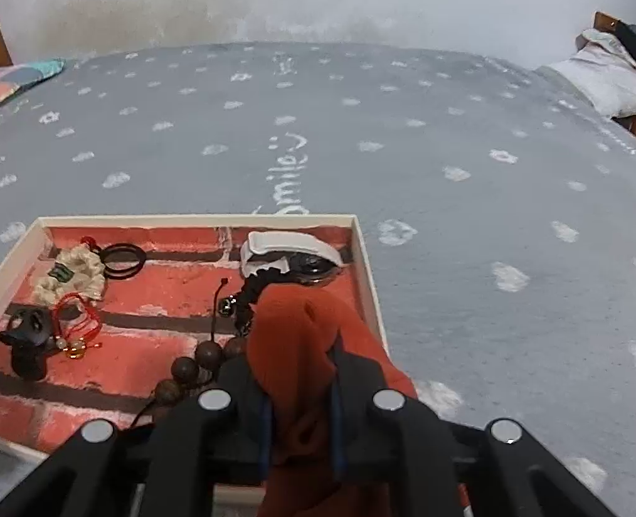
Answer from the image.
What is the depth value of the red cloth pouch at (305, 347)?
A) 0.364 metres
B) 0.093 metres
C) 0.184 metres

B

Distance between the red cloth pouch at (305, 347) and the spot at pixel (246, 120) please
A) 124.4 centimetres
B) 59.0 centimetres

B

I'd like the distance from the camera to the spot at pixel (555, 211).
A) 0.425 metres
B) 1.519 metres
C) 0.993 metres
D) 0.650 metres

A

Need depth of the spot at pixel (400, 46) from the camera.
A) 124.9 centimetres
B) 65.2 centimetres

A

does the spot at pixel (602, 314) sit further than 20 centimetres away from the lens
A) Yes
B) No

A

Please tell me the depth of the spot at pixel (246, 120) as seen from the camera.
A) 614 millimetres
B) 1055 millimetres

A

